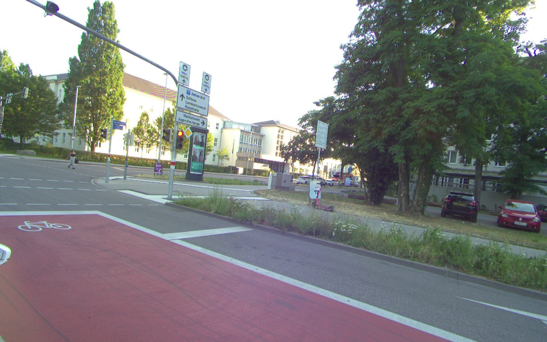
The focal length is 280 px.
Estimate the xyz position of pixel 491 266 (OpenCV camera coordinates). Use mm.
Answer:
(4408, 1714, 5723)

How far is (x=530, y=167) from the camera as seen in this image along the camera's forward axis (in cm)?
2469

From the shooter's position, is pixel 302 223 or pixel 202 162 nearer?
pixel 302 223

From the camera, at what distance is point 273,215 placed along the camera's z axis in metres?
9.06

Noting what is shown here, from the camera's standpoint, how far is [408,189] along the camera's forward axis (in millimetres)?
15941

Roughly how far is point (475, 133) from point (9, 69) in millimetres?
56616

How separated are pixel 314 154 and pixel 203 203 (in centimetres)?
2609

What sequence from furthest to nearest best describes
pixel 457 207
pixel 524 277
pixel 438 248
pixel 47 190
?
pixel 457 207 > pixel 47 190 > pixel 438 248 > pixel 524 277

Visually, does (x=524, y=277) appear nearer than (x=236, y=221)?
Yes

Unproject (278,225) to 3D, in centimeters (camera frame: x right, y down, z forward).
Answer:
(11, 136, 842)

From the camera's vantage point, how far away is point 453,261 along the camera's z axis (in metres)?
6.22

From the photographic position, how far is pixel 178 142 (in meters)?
47.6

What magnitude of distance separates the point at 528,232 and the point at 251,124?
2718 inches

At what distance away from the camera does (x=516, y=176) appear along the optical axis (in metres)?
25.2

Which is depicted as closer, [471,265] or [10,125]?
[471,265]

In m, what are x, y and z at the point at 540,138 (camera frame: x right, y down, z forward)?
(22.69, -3.34, 23.99)

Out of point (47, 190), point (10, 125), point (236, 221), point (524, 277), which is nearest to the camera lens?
point (524, 277)

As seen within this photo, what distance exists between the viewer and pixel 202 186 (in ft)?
65.1

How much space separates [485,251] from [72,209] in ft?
33.8

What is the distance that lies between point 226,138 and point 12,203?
2729 inches

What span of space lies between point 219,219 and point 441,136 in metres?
12.4

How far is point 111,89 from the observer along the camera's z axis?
3785 centimetres

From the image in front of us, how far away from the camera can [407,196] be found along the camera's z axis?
1595cm
